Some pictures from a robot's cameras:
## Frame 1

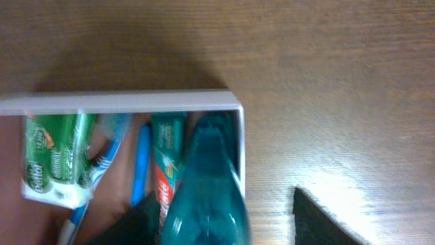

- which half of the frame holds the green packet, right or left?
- Left
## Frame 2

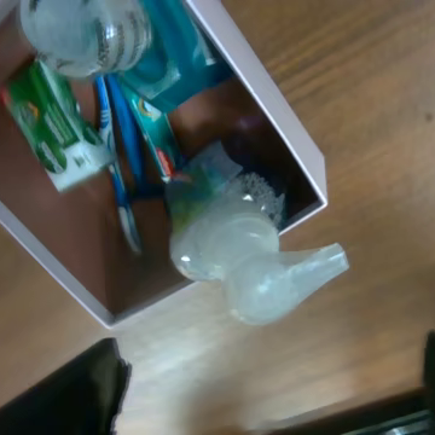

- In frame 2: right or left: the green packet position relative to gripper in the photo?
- Left
